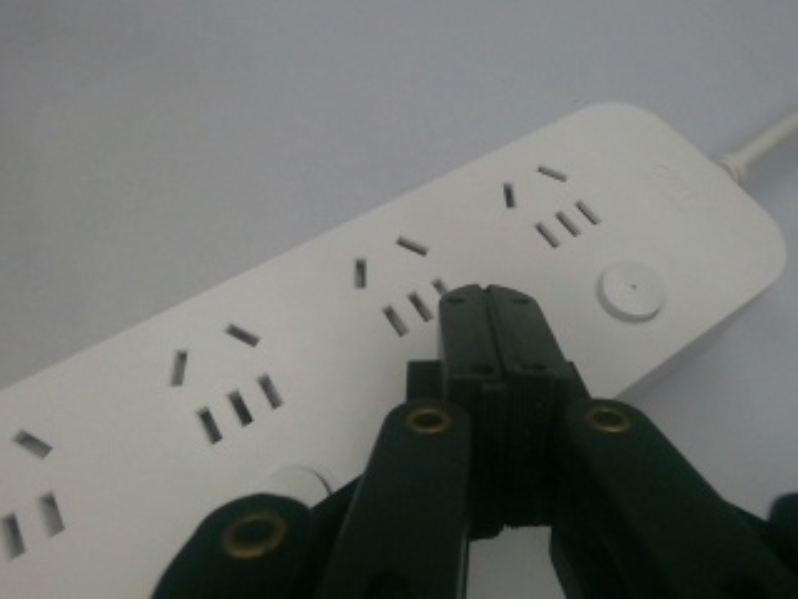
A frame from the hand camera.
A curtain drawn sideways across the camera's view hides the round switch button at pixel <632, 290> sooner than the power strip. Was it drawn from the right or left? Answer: right
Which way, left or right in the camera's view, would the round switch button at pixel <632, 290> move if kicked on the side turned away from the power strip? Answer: left
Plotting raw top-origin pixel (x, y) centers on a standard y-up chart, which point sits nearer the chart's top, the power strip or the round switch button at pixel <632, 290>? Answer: the power strip
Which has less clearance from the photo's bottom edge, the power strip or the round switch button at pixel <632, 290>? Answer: the power strip
